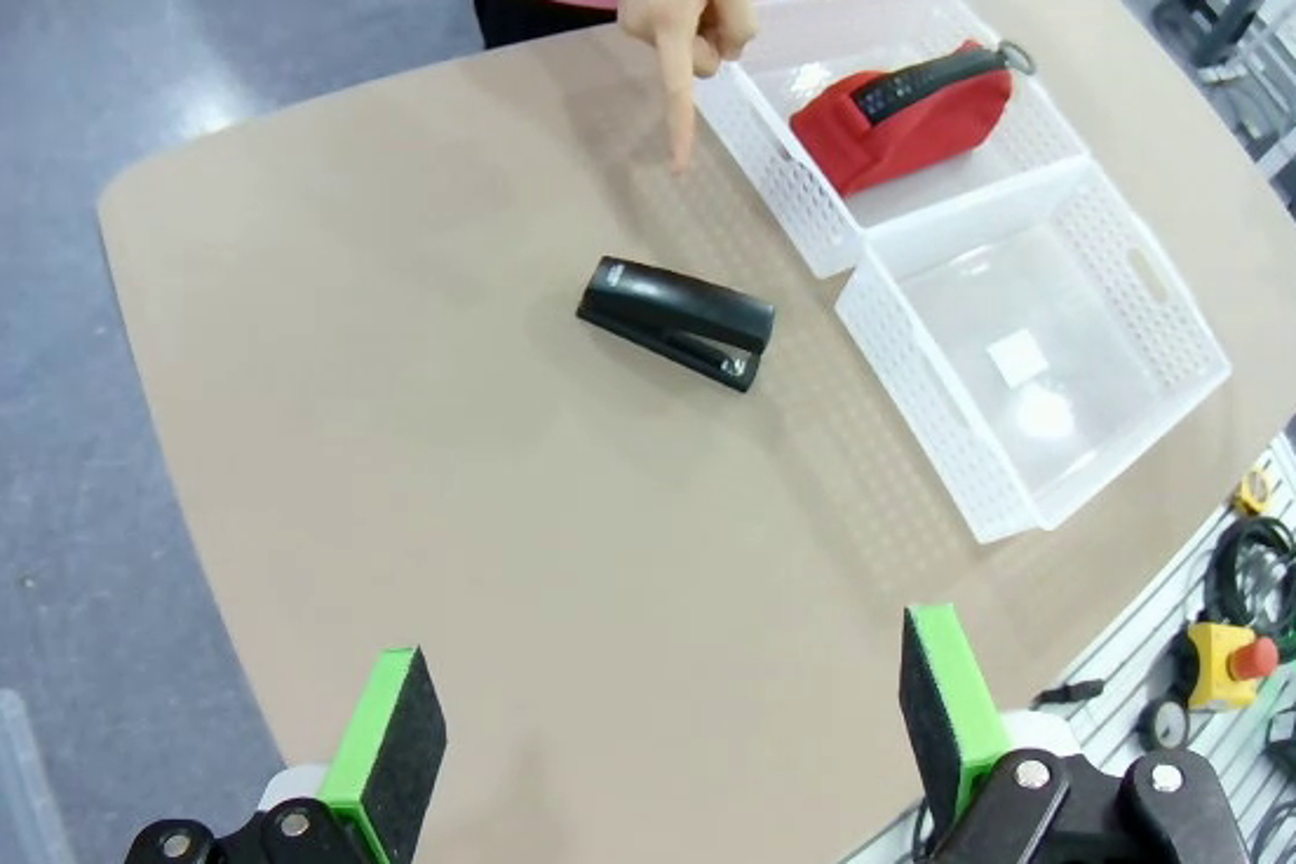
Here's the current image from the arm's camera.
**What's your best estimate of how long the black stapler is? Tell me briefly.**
Probably 11.1 centimetres.

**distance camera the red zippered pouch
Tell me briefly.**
Maybe 53.8 centimetres.

